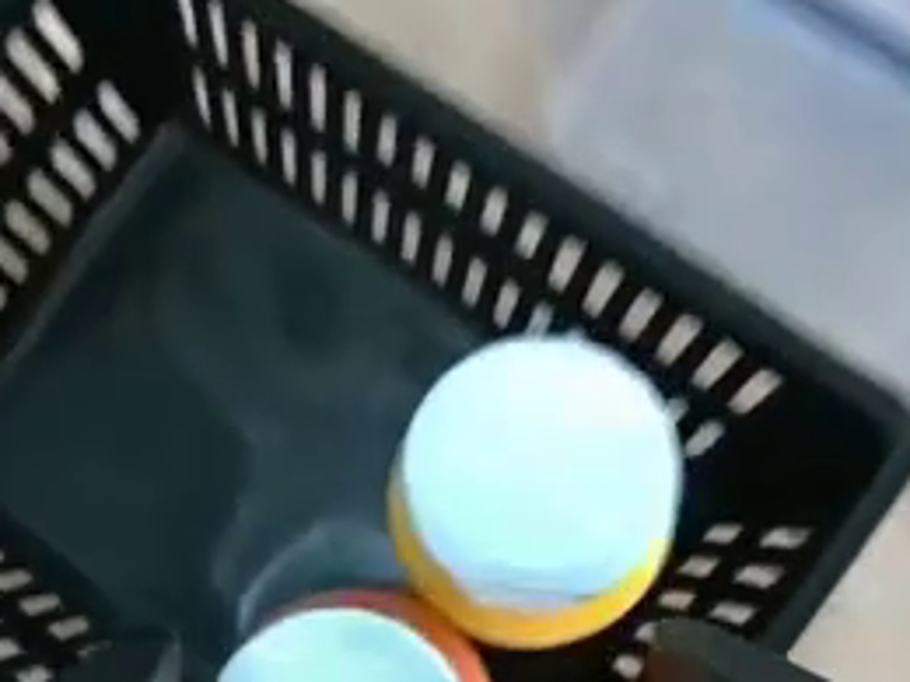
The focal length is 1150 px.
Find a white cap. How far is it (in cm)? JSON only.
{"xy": [537, 445], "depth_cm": 11.1}
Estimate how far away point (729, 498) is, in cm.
19.2
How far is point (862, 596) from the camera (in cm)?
20.5
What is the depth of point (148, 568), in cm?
21.6
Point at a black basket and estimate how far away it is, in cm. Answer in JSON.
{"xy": [85, 341], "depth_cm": 22.2}
